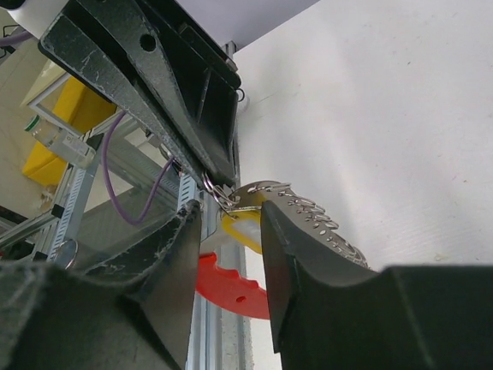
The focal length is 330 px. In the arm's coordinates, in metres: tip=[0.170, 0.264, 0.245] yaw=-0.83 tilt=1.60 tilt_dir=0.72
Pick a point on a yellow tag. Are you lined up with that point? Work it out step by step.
Yellow tag: pixel (243, 228)
Where the gripper would land if lowered vertically: (237, 212)
Gap right in the image ≈ -0.003 m
Gap up in the image ≈ -0.002 m
Image right, in the arm's axes = (cos(yaw), sin(yaw)) = (cos(-0.83), sin(-0.83)) = (0.675, -0.738)
Image up, in the arm's axes = (-sin(yaw), cos(yaw)) = (0.738, 0.675)
Move = gap right * image right + gap up * image up = -0.003 * (0.675, -0.738) + (-0.002) * (0.738, 0.675) = (-0.004, 0.001) m
New position = tip + move = (0.170, 0.264) + (-0.004, 0.001) = (0.166, 0.265) m
Distance to move = sqrt((-0.004)^2 + 0.001^2) = 0.004 m
Lined up (within 0.02 m)? 0.004 < 0.02, so yes
